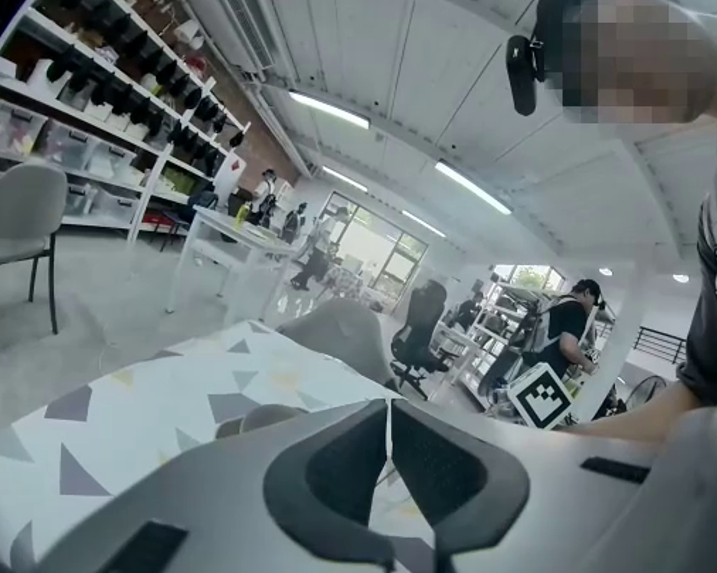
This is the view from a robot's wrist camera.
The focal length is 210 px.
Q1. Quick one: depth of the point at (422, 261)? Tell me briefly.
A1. Its depth is about 4.14 meters.

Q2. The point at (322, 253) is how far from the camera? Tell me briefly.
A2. 3.74 meters from the camera.

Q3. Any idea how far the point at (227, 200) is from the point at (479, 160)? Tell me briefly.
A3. They're about 3.73 meters apart.

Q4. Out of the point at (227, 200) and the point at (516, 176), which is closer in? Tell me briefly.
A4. That would be the point at (516, 176).

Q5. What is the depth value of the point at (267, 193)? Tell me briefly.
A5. Depth: 3.68 meters.

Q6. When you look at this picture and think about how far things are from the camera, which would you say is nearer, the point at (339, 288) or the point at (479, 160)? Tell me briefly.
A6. Going with the point at (479, 160).

